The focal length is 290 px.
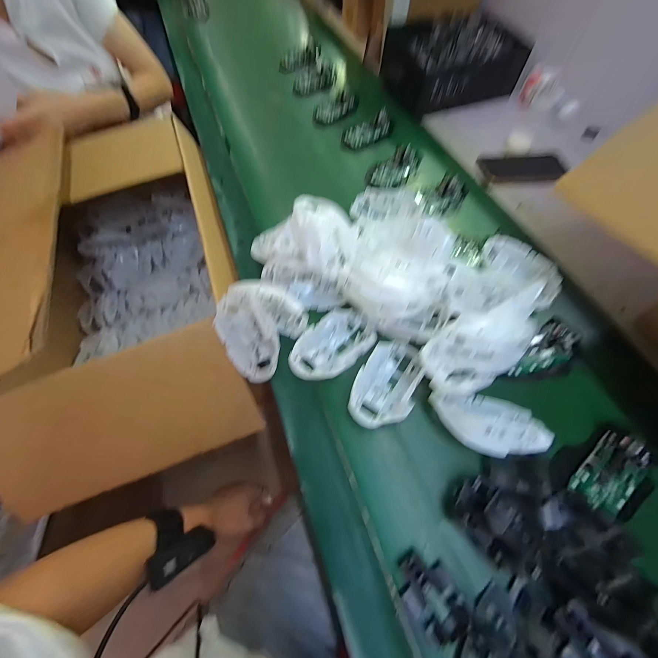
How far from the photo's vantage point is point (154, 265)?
26.05 inches

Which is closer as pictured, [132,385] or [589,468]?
[589,468]

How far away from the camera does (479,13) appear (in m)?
0.593

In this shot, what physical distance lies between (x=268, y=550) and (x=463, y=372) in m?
0.385

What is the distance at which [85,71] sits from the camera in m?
0.573

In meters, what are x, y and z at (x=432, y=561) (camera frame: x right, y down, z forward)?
(0.100, 0.226, 0.279)

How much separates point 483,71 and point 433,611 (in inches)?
33.37

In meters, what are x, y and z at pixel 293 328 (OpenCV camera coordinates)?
(-0.047, 0.000, 0.381)

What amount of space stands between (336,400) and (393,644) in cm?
22.4

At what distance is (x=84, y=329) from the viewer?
2.031ft

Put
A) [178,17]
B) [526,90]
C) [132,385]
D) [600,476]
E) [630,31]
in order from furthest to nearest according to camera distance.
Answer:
[178,17]
[526,90]
[630,31]
[132,385]
[600,476]

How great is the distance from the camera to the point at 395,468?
32.6 cm

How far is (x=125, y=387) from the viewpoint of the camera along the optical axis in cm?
37.1

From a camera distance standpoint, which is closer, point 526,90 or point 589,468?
point 589,468

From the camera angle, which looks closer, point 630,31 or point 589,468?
point 589,468

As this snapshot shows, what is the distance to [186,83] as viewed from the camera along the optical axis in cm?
70.1

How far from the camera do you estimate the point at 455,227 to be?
17.95 inches

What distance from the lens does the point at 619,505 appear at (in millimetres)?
285

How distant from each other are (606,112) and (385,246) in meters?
0.533

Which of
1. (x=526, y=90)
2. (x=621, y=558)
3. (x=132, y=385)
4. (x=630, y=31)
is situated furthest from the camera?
(x=526, y=90)

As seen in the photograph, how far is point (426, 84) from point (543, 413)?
0.598 meters

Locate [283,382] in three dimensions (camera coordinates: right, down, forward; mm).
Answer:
(-55, 66, 351)

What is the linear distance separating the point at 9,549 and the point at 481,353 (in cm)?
87.2
